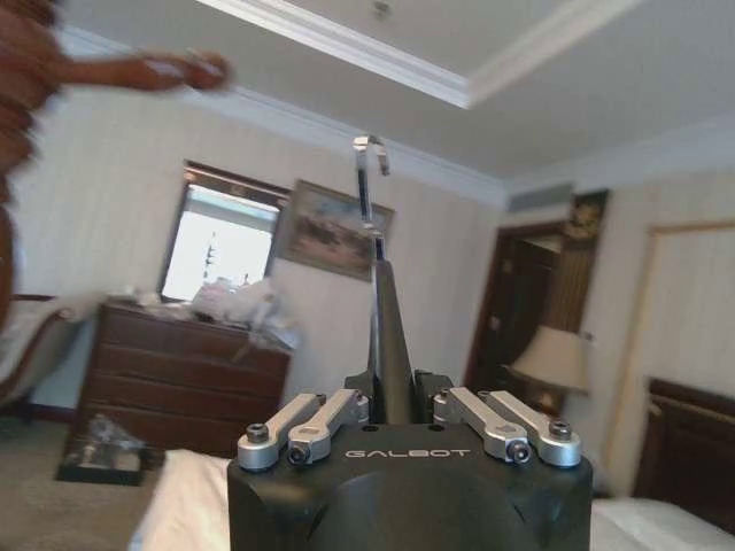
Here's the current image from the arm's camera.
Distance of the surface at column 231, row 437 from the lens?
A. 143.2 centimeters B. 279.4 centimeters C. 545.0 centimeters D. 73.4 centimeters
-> B.
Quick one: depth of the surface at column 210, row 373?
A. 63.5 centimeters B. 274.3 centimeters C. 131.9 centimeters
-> B.
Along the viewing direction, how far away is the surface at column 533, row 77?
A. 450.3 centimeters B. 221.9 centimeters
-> B.
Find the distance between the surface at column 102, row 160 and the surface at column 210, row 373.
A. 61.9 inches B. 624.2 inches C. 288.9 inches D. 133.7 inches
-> A.
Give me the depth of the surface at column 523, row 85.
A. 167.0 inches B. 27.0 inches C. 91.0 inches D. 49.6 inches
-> C.
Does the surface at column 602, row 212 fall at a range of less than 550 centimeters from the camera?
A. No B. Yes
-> B.
